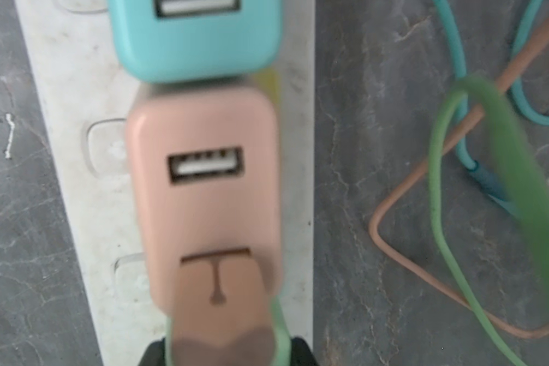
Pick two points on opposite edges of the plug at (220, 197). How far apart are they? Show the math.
Real size ≈ 2.5 cm
Edges: (135, 202), (279, 194)
Size in pixels = √((279 - 135)² + (202 - 194)²) = 144 px
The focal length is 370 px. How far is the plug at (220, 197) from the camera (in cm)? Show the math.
Depth = focal length × real size / size in pixels = 370 × 2.5 / 144 = 6.4 cm
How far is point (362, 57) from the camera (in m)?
0.138
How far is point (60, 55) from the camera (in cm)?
9.5
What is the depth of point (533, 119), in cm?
15.3
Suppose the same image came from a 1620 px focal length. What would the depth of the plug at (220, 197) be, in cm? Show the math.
Depth = focal length × real size / size in pixels = 1620 × 2.5 / 144 = 28.1 cm
